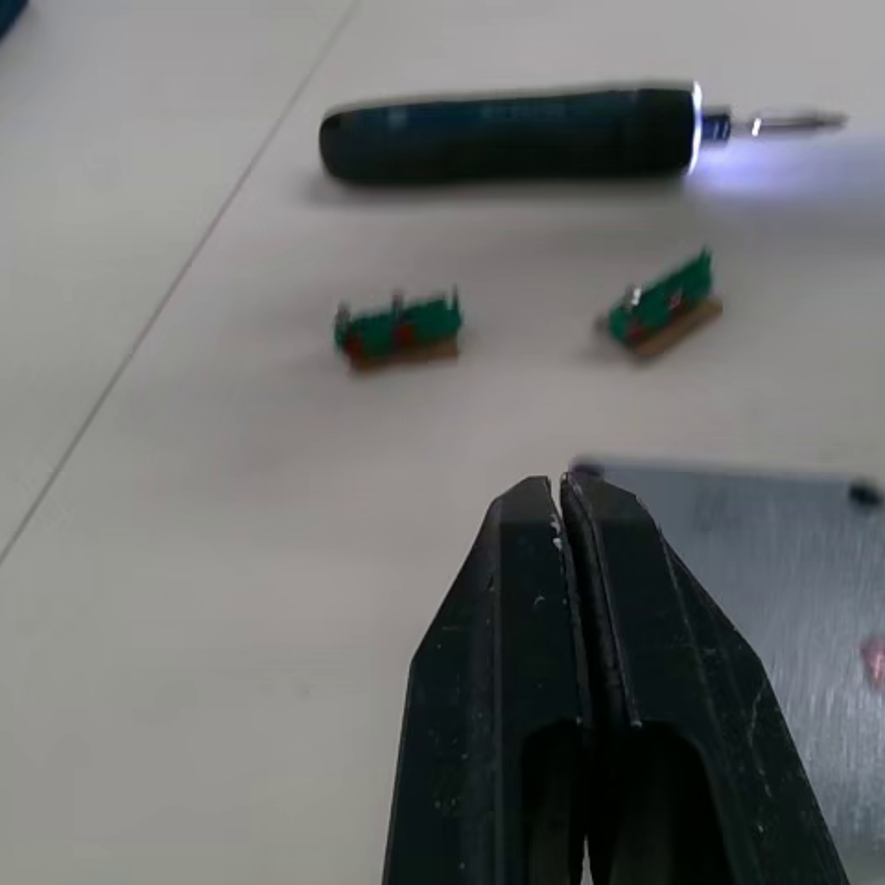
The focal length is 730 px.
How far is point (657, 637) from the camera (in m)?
0.06
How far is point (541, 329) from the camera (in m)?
0.28
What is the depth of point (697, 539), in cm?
16.0
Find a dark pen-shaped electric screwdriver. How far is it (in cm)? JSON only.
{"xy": [611, 129], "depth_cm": 31.3}
